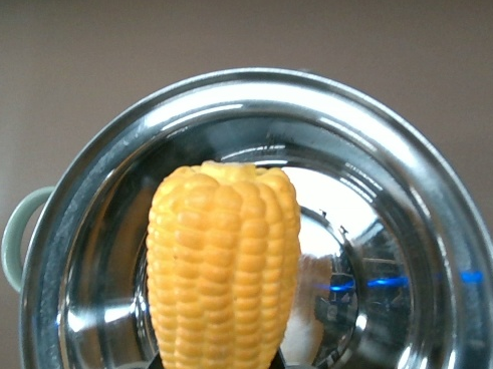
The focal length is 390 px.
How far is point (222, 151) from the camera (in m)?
0.24
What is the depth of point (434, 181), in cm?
16.7
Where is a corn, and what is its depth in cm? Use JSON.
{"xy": [223, 247], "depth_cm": 9.8}
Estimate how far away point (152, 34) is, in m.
0.40
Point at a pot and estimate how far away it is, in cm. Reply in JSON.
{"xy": [402, 304], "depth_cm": 23.4}
